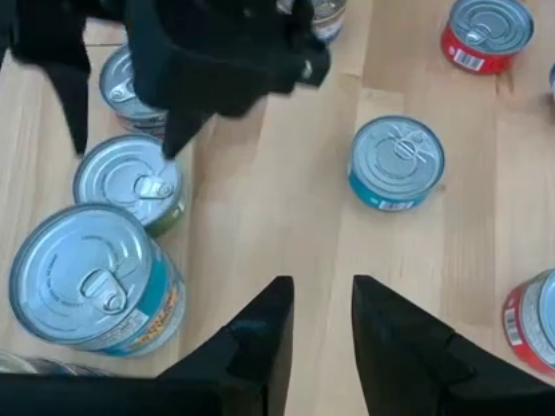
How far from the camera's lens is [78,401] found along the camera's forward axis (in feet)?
0.11

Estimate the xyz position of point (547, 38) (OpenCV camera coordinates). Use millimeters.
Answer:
(304, -191, 490)

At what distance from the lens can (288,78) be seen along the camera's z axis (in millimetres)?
161

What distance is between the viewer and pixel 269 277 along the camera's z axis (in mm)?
383

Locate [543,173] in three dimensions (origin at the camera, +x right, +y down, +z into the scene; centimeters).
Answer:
(26.0, -3.4, 42.2)

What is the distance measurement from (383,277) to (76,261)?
257 mm

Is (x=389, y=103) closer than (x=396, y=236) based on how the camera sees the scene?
No

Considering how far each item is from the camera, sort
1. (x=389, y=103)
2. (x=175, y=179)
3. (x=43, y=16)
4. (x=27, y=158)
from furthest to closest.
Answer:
(x=389, y=103), (x=27, y=158), (x=175, y=179), (x=43, y=16)

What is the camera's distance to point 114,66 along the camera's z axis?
357mm

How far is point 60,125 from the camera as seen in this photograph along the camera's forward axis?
1.289 ft

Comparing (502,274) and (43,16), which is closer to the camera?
(43,16)

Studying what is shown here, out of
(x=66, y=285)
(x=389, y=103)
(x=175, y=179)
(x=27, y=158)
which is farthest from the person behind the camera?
(x=389, y=103)

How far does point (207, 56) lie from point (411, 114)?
1.143 feet

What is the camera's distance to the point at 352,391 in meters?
0.35

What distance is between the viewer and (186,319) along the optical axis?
1.211ft

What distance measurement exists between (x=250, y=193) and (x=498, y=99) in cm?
27.7

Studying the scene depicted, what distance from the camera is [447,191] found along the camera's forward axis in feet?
1.36

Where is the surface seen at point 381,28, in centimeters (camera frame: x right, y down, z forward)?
(11.7, -20.0, 49.0)

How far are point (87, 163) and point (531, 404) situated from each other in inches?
13.89

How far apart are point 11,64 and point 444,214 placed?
437 millimetres

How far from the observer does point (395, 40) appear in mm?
484

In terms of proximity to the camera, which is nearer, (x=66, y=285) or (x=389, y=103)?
(x=66, y=285)

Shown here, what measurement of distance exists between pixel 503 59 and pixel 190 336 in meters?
0.41
